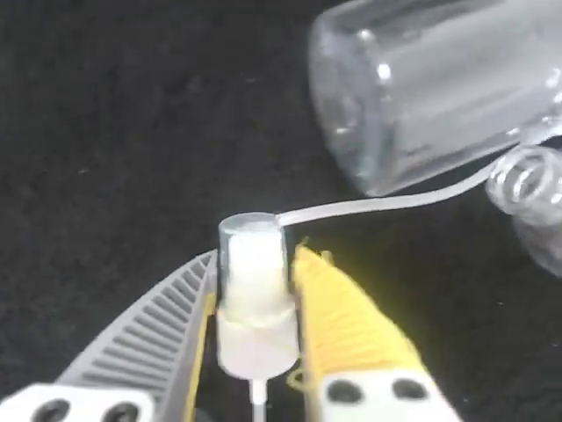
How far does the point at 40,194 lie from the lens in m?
0.104

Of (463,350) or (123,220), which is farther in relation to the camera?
(463,350)

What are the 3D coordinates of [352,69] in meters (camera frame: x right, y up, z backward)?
(0.017, 0.028, -0.083)

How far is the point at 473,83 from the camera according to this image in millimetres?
78

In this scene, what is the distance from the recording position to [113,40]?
0.316ft

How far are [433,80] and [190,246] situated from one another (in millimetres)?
75

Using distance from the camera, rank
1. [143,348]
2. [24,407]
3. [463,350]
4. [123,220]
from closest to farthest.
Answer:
[24,407]
[143,348]
[123,220]
[463,350]

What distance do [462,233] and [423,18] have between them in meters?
0.079

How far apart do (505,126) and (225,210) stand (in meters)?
0.072

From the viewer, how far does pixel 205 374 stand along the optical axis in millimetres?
129

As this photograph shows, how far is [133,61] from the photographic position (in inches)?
3.87

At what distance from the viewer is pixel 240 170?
111 mm

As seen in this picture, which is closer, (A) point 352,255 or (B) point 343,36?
(B) point 343,36

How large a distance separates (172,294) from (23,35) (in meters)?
0.072

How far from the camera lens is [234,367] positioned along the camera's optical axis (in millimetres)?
116

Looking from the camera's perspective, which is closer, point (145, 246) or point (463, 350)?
point (145, 246)

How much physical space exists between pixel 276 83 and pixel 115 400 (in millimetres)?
81

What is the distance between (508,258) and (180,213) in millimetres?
111

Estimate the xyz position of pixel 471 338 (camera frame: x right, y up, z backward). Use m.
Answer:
(0.073, -0.048, -0.144)

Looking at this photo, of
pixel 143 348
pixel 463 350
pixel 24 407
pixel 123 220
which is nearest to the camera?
pixel 24 407

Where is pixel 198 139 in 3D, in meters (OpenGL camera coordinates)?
(-0.019, 0.017, -0.107)

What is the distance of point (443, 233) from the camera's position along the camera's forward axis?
0.426ft

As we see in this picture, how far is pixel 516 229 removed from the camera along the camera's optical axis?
0.134 metres
